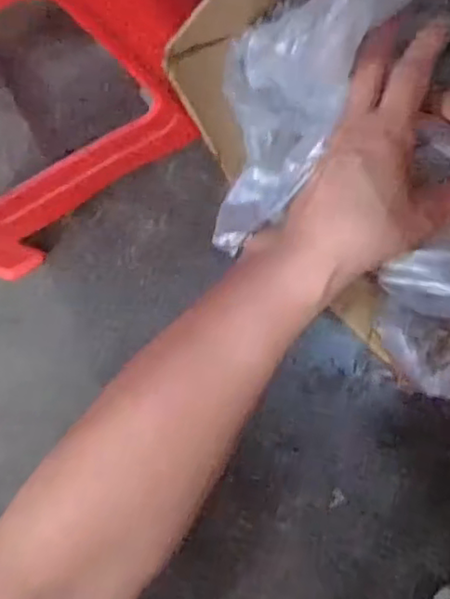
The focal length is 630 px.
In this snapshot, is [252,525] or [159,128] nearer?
[159,128]

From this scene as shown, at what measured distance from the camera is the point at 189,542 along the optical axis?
70.3 centimetres

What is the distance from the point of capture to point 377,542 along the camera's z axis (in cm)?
66.3

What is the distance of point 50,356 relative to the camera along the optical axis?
711mm

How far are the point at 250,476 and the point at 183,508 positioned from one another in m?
0.407

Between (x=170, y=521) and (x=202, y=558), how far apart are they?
44.0cm

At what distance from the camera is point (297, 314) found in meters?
0.324

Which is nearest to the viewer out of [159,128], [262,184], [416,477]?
[262,184]

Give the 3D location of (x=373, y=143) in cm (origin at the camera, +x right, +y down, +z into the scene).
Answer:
(8.2, -8.6, 33.7)

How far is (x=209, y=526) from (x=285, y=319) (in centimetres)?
44.5

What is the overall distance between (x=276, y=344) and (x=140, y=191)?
1.332 feet

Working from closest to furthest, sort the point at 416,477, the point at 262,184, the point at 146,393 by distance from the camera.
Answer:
the point at 146,393, the point at 262,184, the point at 416,477

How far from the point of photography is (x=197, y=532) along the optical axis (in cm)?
70.2

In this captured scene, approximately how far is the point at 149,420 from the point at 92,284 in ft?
1.394

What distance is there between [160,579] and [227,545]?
8.1 cm

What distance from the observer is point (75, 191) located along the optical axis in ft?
1.851

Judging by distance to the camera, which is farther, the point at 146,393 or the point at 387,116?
the point at 387,116

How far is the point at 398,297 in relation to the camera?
375 millimetres

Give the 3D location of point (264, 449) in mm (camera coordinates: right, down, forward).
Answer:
(42, 157, 691)

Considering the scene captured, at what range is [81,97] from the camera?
2.335 ft

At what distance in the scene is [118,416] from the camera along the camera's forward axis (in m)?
0.304

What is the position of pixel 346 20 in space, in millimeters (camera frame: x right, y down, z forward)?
(61, -141, 301)

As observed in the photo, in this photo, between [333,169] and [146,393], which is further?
[333,169]
